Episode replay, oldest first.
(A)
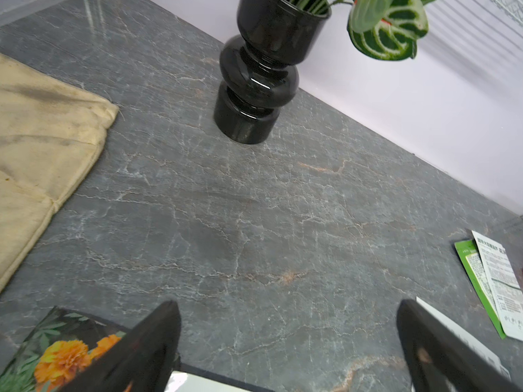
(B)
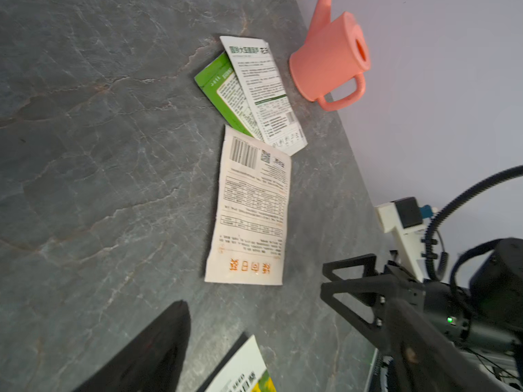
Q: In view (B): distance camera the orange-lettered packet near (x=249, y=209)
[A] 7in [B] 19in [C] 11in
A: [C] 11in
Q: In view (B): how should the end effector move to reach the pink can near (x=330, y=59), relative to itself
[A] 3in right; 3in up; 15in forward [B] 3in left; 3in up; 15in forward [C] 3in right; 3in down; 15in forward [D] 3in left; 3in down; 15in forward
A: [A] 3in right; 3in up; 15in forward
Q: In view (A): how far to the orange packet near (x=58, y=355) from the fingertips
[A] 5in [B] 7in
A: [B] 7in
